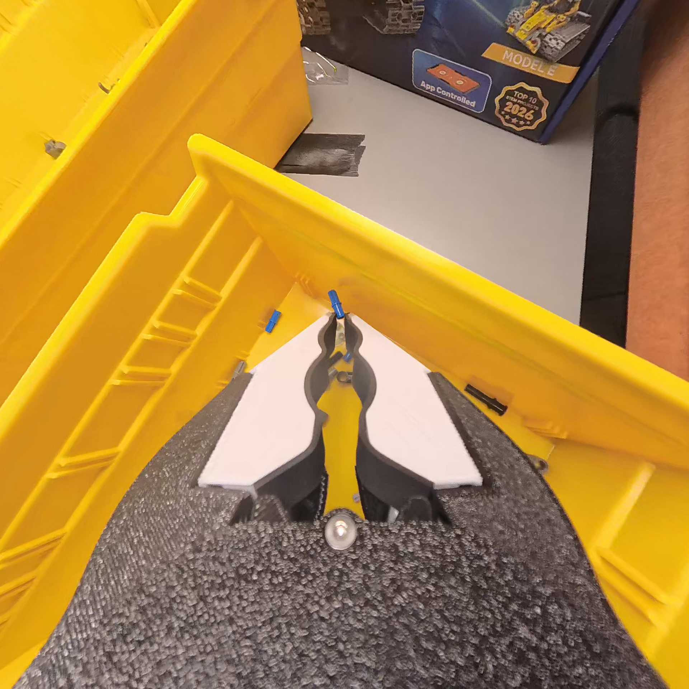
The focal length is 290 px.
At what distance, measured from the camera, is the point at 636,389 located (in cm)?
7.6

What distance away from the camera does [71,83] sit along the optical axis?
0.771ft

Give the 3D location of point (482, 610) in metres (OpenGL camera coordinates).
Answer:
(0.020, -0.039, -0.043)

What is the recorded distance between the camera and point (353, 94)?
21.4 centimetres

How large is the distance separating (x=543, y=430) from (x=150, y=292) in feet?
0.63

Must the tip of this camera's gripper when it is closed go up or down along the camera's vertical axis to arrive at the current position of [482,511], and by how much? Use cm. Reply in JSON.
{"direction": "down", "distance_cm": 4.8}

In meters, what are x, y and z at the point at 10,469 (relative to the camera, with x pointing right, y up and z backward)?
(-0.124, -0.046, -0.107)

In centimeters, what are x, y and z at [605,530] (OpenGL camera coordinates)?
(9.9, -7.1, -11.0)

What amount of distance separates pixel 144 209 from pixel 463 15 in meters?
0.19

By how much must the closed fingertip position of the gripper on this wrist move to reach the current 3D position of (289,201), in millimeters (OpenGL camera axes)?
(-18, 33, 56)

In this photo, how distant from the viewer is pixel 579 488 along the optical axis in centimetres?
13.1

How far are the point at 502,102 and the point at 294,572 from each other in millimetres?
248

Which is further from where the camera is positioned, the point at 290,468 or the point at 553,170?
the point at 553,170

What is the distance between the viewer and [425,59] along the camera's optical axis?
0.18m

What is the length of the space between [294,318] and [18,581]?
0.601ft

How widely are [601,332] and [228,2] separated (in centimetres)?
24.5

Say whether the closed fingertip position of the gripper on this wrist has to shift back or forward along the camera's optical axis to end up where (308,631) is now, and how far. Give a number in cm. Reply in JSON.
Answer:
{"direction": "back", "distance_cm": 11.2}

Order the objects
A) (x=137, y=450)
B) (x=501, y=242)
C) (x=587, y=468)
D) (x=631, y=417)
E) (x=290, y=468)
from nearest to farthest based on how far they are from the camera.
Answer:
(x=290, y=468), (x=631, y=417), (x=587, y=468), (x=137, y=450), (x=501, y=242)

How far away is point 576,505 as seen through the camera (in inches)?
5.00

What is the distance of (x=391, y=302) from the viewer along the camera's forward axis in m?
0.12

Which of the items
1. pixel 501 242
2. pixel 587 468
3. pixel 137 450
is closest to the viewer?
pixel 587 468

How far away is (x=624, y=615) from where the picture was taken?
9.2cm

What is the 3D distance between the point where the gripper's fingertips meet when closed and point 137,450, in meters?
0.13

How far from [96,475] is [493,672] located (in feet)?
0.58

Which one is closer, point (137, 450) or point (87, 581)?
point (87, 581)

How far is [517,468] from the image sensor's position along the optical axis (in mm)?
67
